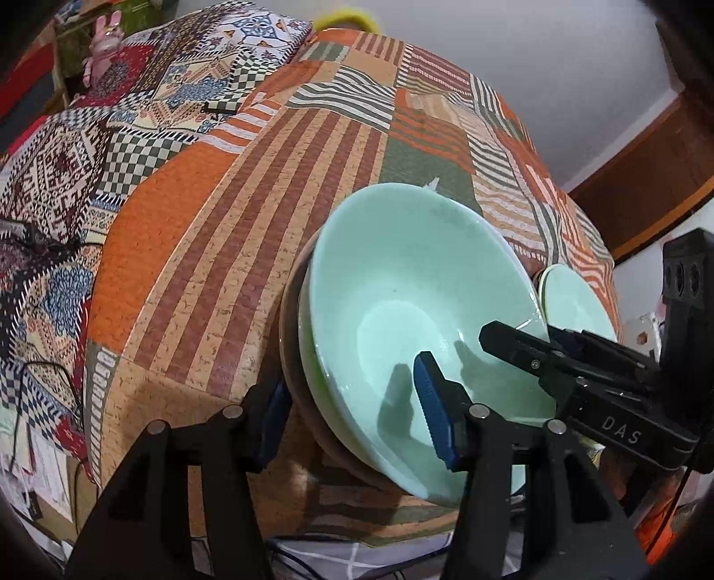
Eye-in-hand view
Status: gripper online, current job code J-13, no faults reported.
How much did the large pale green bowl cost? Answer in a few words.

Can't tell from the photo.

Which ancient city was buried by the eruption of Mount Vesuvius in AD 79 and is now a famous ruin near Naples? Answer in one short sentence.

The city was Pompeii.

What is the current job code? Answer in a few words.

J-13

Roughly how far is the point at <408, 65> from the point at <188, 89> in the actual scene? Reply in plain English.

Just about 493 millimeters.

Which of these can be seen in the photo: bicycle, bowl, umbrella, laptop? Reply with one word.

Bowl

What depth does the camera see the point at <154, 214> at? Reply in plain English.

That's 149 millimeters.

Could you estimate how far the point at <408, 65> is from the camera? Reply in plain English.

I'd estimate 492 millimeters.

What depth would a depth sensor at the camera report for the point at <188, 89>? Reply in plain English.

Around 309 millimeters.

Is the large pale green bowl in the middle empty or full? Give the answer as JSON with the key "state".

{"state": "empty"}

